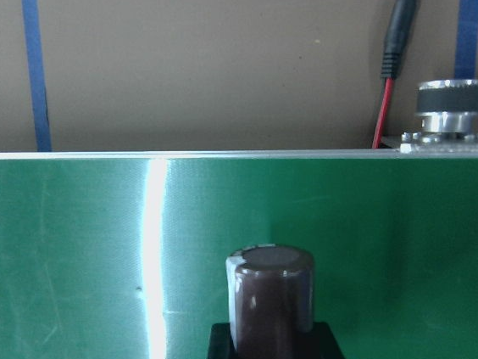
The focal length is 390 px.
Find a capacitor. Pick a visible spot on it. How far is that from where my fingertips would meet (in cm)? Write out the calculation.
Where the fingertips would meet: at (269, 347), depth: about 16.0 cm
Capacitor: at (269, 276), depth: about 13.0 cm
Forward = object depth - fingertip depth = 13.0 - 16.0 = -3.0 cm
Right of the fingertips: about -0.2 cm
Down from the fingertips: about -3.5 cm
Total distance = sqrt(forward^2 + right^2 + down^2) = sqrt((-3.0)^2 + (-0.2)^2 + (-3.5)^2) = 4.6 cm
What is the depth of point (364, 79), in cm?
20.7
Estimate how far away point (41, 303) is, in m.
0.193
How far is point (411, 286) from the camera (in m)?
0.158
